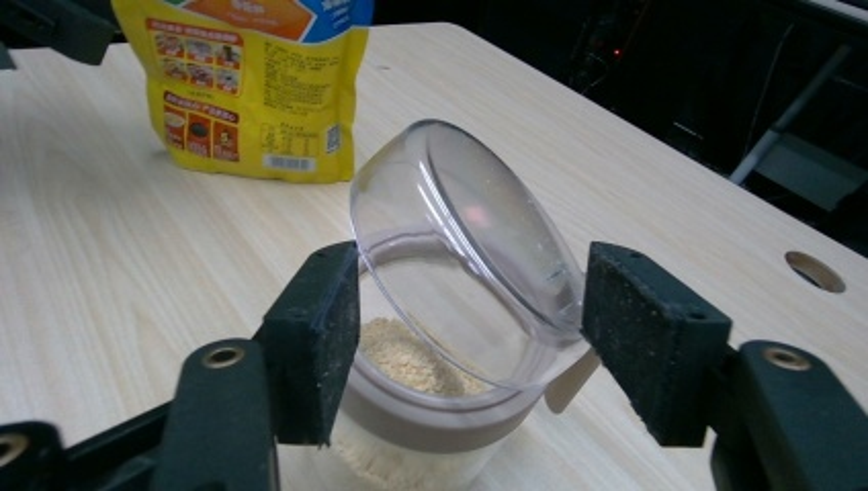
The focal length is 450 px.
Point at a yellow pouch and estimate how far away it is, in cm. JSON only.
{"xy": [250, 62], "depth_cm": 25.7}
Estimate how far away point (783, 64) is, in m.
1.504
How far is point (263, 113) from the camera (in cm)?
27.7
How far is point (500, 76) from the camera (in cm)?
55.0
